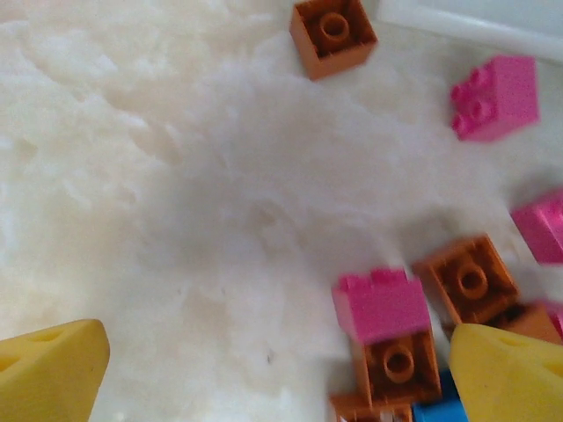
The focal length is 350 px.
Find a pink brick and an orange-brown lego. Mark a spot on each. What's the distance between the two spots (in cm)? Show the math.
Pink brick: at (495, 103), depth ≈ 15.4 cm
Orange-brown lego: at (331, 31), depth ≈ 17.0 cm
Gap in the image plane ≈ 8.2 cm
Depth gap = 17.0 - 15.4 = 1.6 cm
Distance = √(gap in the image plane² + depth gap²) = √(8.2² + 1.6²) = 8.4 cm
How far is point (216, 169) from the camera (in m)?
0.173
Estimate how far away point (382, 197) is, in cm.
17.7
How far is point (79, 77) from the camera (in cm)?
17.4
